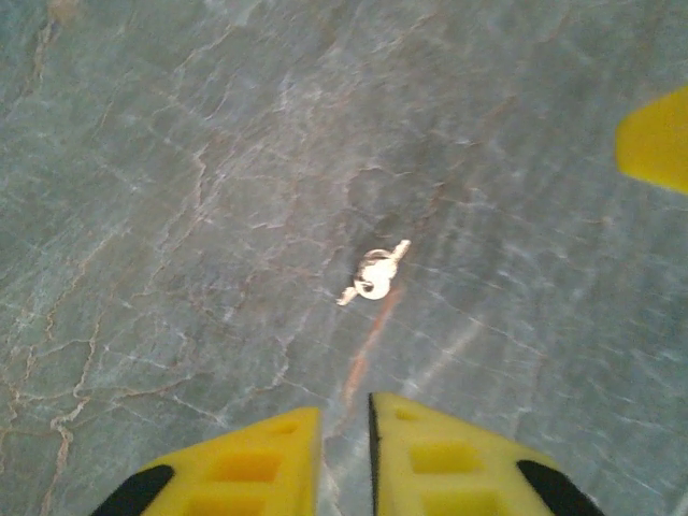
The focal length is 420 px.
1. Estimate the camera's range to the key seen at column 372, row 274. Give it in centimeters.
~17.8 centimeters.
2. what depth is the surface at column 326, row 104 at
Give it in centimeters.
~17.8 centimeters.
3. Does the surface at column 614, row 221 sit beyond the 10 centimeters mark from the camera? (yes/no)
Yes.
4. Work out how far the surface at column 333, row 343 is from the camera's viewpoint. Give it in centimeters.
~17.4 centimeters.
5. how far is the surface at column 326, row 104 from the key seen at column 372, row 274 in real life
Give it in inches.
~2.9 inches.
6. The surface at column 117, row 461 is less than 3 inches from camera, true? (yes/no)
No.
